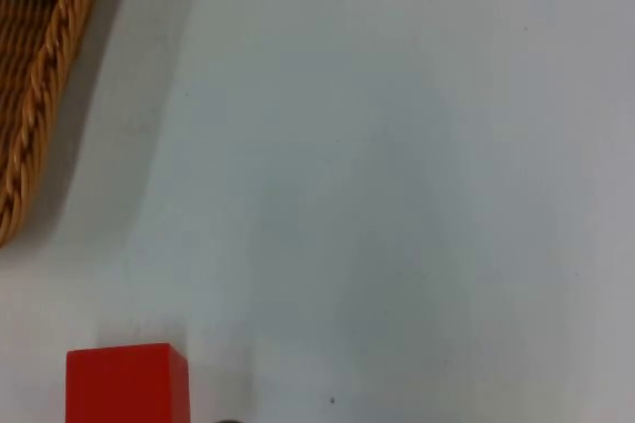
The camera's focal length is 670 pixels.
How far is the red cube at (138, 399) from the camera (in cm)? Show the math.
True size ≈ 6.0 cm
Edges: (66, 399), (188, 399)
Apparent size = 188 - 66 = 122 px
Depth = focal length × true size / apparent size = 670 × 6.0 / 122 = 33.0 cm
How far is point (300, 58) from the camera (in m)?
0.421
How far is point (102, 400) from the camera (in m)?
0.313
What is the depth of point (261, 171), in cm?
39.9
